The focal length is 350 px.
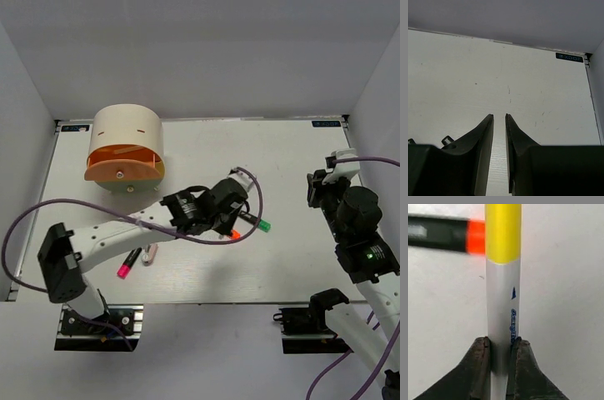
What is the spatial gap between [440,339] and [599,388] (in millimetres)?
154

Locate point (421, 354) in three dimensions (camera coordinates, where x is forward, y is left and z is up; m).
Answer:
(0.310, 0.074, -0.047)

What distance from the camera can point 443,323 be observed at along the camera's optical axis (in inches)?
12.10

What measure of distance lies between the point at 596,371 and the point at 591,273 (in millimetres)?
92

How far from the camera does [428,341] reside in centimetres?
30.9

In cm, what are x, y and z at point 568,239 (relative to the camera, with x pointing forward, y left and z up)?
(30.2, -5.4, 5.4)

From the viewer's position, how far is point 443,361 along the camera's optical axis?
312 millimetres

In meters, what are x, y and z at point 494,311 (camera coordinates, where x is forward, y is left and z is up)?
(0.129, 0.004, -0.004)

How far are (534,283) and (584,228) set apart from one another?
6.4 centimetres

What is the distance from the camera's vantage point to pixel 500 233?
0.368ft

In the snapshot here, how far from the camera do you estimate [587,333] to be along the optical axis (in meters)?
0.316

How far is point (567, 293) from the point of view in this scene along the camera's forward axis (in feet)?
1.015

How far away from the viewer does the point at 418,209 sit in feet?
0.958

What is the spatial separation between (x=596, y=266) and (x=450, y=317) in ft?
0.448

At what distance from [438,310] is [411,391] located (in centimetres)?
7.9

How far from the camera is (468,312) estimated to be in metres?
0.307

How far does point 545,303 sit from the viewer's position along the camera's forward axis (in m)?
0.310

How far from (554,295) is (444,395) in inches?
9.15
